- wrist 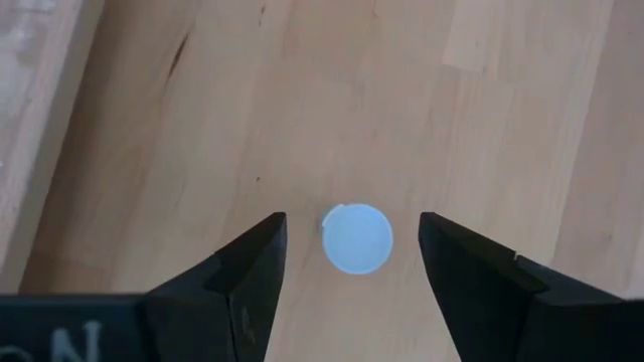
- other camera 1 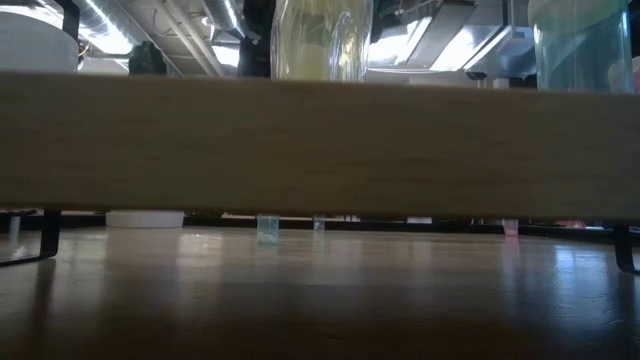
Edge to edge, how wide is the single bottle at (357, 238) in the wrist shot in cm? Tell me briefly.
Somewhere near 2.6 centimetres.

